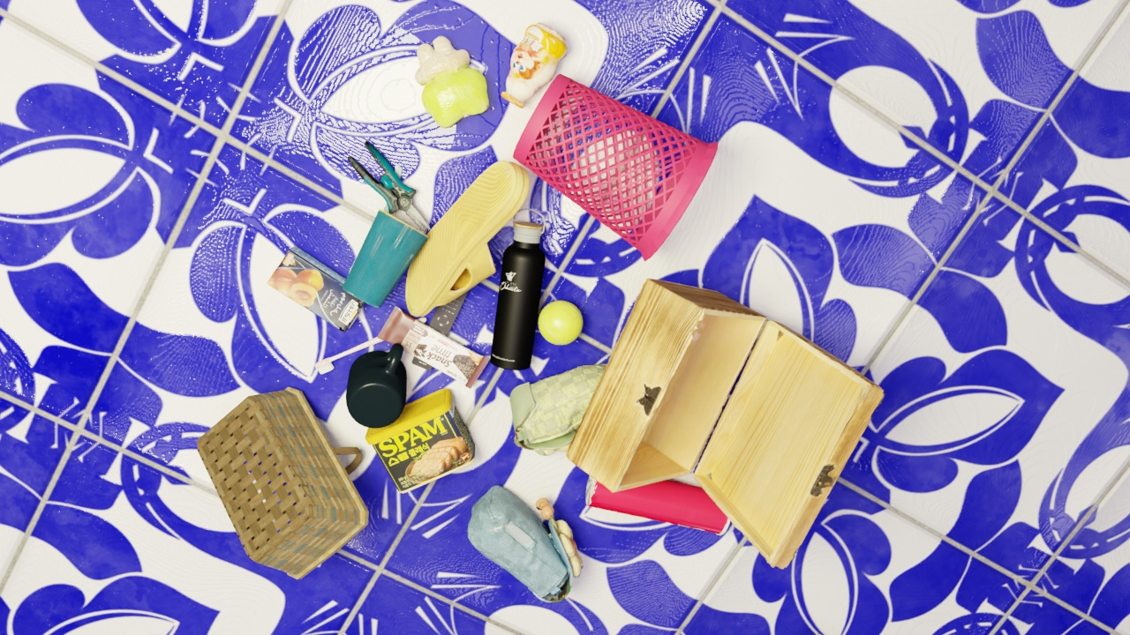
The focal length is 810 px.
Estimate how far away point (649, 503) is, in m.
1.240
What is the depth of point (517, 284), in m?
1.139
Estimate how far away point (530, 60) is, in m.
1.056
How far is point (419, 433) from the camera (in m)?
1.179
